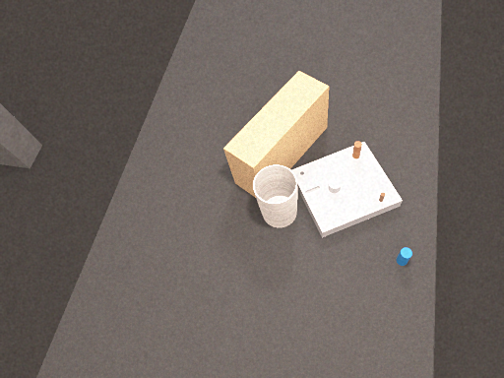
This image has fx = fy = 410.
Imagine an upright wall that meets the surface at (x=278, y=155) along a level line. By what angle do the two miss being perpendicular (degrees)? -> 90
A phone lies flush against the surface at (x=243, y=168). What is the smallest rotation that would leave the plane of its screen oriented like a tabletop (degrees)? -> 90
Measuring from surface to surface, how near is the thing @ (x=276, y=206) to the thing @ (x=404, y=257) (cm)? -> 18
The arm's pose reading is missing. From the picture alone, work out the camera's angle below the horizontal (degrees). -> 61
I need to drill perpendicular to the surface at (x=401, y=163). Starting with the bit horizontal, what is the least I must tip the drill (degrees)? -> 90
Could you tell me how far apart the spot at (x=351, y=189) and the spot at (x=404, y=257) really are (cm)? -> 15
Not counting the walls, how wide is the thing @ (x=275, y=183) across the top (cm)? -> 7
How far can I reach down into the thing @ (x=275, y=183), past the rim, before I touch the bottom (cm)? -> 10
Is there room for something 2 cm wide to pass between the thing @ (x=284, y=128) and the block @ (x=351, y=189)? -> No.
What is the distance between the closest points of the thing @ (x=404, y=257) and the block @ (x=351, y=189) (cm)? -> 8
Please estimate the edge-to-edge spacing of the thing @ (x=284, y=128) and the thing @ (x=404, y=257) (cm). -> 25
